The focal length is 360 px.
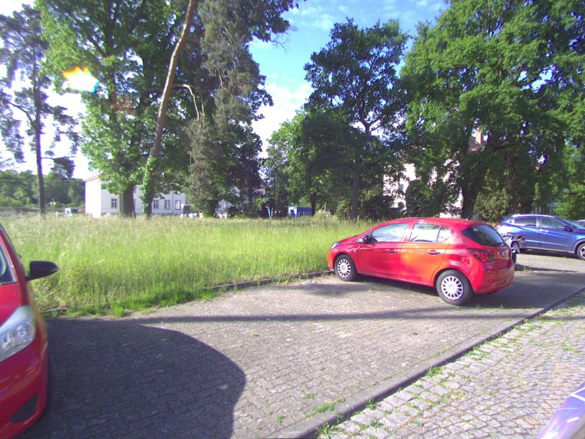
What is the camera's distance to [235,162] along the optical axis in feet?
176

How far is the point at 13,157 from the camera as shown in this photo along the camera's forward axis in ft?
122

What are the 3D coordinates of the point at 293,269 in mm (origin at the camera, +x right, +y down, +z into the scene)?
(22, 1119, 8433)

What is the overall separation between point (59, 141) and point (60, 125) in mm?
1565

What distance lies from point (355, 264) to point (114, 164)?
2519 cm

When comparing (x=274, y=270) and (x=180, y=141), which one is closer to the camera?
(x=274, y=270)

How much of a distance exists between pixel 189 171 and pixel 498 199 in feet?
145

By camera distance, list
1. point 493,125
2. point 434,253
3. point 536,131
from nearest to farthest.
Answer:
point 434,253
point 493,125
point 536,131

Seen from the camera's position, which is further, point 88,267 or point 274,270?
point 274,270

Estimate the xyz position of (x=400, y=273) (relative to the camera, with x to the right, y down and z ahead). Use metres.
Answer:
(2.15, 1.02, 7.24)

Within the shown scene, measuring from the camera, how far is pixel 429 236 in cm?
732

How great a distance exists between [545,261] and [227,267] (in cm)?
1091

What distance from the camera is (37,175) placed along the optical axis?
36166mm

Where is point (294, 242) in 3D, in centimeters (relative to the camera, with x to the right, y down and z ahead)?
(6, 56, 920)

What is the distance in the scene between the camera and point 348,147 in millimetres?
26912

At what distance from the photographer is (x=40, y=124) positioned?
1542 inches

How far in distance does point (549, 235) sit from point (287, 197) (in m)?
41.5

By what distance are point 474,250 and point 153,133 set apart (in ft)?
80.4

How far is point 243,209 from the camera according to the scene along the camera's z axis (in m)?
54.5

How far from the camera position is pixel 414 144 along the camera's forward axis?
102ft

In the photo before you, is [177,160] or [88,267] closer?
[88,267]

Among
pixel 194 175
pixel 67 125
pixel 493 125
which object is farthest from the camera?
pixel 67 125

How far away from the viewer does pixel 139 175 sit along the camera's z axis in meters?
26.7
